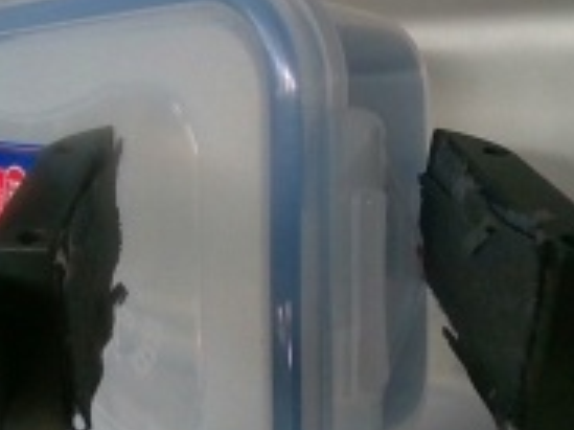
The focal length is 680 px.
Q: container visible?
A: yes
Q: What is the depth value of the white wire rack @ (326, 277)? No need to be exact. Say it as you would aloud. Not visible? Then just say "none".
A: none
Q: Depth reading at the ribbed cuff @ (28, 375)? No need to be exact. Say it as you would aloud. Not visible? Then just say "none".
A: none
Q: i need the depth for the surface at (221, 349)
No need to be exact. Say it as you would aloud.
A: three inches
